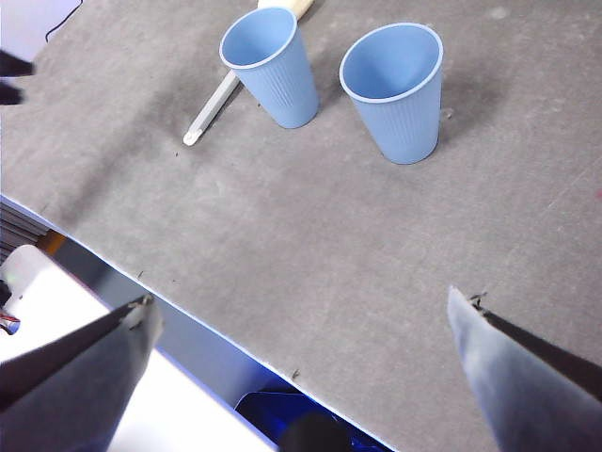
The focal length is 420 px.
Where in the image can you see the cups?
(395, 89)

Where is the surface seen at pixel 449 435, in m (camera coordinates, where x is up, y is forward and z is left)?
(-0.152, 0.307, -0.101)

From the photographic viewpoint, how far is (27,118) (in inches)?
28.20

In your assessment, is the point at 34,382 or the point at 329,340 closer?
the point at 34,382

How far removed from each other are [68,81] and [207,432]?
63.5cm

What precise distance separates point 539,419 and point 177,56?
2.199 feet

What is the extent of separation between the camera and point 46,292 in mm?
515

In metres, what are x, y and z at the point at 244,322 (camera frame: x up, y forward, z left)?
(-0.094, 0.405, 0.062)

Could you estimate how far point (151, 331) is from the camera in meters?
0.12

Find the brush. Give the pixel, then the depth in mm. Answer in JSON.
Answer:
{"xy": [212, 107], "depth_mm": 542}

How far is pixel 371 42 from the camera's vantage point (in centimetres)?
36.6

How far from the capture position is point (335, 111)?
19.06 inches

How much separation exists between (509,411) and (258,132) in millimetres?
452

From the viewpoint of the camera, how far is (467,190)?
38.5cm

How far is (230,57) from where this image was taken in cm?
42.8

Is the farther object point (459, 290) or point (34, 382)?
point (459, 290)

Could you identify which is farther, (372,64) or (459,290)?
(372,64)

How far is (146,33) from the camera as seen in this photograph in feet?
2.31

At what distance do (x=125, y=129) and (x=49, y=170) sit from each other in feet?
0.44
